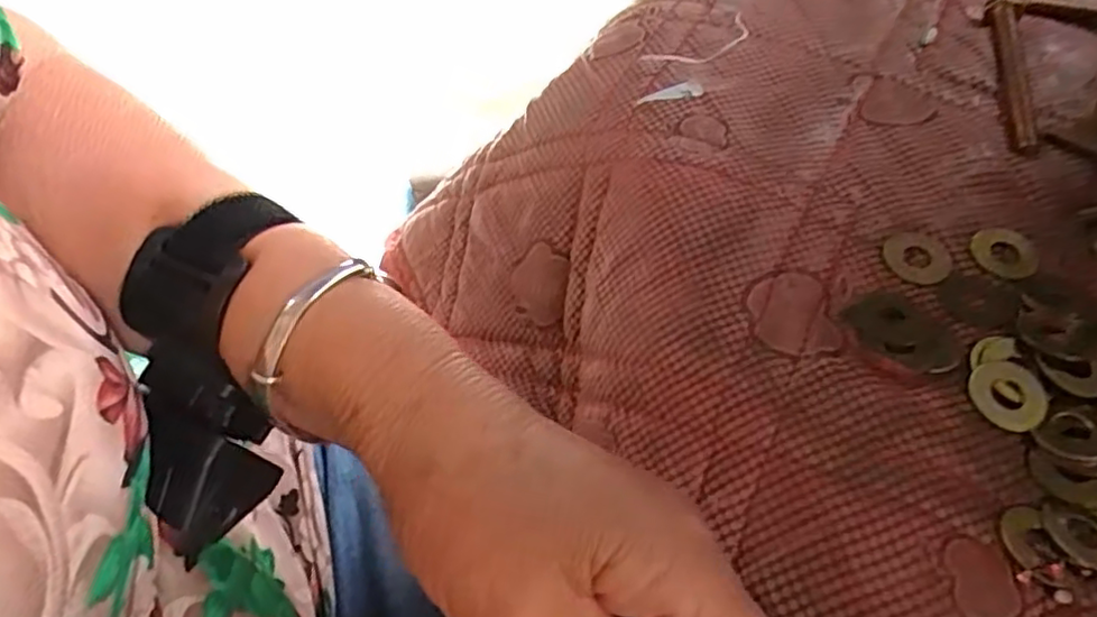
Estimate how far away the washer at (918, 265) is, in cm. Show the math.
Opposite edges: (882, 258), (952, 258)
Actual size ≈ 2.7 cm
Size in pixels = 952 - 882 = 70 px
Focal length ≈ 700 px
Distance = focal length × actual size / size in pixels = 700 × 2.7 / 70 = 27.0 cm
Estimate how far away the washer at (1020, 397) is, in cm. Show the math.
Opposite edges: (969, 396), (1048, 396)
Actual size ≈ 2.6 cm
Size in pixels = 1048 - 969 = 79 px
Distance = focal length × actual size / size in pixels = 700 × 2.6 / 79 = 23.0 cm
